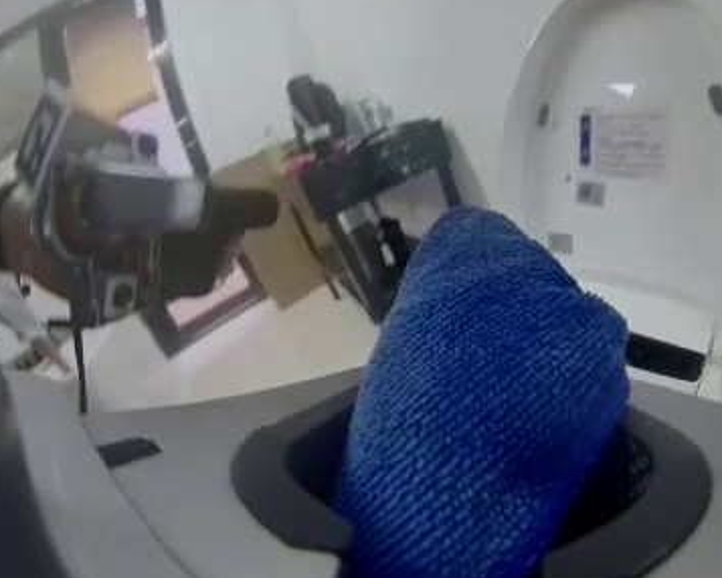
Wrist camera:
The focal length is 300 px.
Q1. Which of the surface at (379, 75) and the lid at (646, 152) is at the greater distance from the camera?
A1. The surface at (379, 75).

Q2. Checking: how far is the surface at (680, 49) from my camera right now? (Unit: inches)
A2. 5.6 inches.

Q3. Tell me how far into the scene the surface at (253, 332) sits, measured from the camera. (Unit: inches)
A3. 81.5 inches.

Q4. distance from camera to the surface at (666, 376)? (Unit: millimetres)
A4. 289 millimetres.

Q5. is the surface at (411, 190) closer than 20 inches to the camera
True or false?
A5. False.

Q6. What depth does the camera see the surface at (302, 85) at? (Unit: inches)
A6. 52.8 inches.

